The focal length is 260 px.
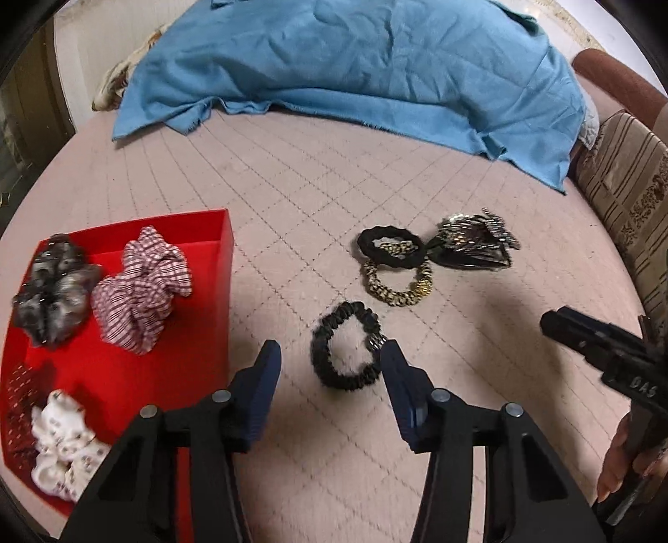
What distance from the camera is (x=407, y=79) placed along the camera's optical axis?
0.31 meters

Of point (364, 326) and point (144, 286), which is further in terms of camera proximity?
point (364, 326)

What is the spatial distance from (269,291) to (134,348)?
106 millimetres

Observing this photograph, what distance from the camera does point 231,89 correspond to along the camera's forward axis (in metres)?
0.33

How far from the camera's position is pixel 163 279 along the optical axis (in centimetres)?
13.9

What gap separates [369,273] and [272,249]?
3.11 inches

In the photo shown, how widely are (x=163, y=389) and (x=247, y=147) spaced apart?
0.28 m

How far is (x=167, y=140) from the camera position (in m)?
0.28

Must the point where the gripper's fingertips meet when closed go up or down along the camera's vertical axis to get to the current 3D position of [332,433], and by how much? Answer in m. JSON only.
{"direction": "down", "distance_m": 0.057}

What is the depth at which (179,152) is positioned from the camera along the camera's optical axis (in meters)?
0.27

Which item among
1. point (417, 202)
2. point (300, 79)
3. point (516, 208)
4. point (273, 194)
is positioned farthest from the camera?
point (300, 79)

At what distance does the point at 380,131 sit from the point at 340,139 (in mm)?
79

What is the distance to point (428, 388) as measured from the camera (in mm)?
81

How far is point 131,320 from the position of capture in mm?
120

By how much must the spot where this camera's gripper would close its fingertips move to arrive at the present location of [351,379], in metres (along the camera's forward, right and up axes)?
(0.020, 0.013, -0.027)

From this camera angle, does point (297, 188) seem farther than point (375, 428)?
Yes

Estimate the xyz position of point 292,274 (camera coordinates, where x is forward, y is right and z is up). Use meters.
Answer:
(0.191, -0.030, 0.005)

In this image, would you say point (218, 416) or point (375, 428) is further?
point (375, 428)

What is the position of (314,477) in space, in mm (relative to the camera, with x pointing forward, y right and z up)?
(117, -10, -115)

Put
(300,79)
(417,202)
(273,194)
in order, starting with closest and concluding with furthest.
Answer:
(273,194)
(417,202)
(300,79)

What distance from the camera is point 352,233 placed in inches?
8.65

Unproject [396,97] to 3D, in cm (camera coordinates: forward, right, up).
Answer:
(34.4, 11.0, 31.1)

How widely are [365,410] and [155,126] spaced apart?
50.0 cm

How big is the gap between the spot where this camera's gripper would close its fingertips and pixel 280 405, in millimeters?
53

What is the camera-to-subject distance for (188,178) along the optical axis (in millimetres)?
240

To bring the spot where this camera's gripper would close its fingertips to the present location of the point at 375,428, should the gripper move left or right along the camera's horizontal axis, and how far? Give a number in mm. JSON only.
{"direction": "right", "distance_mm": 27}

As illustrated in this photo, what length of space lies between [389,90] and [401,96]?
0.076 ft
